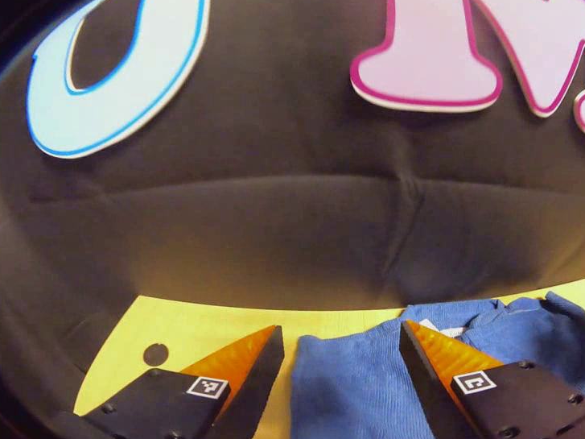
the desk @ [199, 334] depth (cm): 39.7
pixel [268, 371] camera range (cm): 11.0
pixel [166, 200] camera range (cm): 28.1
